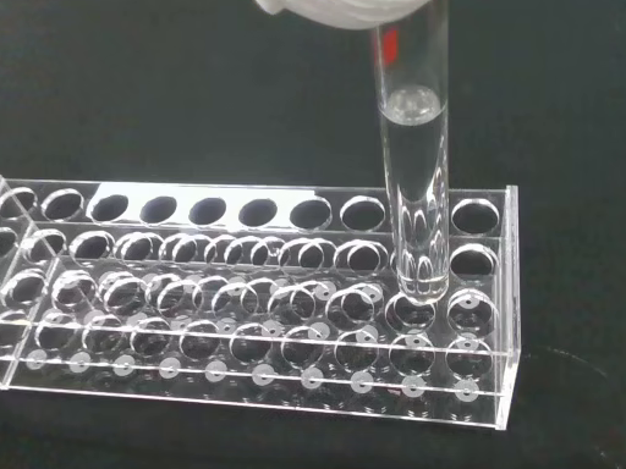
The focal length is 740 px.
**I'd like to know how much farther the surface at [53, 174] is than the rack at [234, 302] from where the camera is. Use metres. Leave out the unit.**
0.134

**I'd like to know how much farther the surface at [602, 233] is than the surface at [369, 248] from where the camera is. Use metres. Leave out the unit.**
0.055

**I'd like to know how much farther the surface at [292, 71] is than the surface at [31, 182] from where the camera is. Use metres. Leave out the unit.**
0.135

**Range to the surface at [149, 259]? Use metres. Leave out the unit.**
0.344

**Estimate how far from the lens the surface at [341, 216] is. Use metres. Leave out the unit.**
0.329

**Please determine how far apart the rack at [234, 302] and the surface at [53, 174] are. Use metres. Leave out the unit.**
0.198

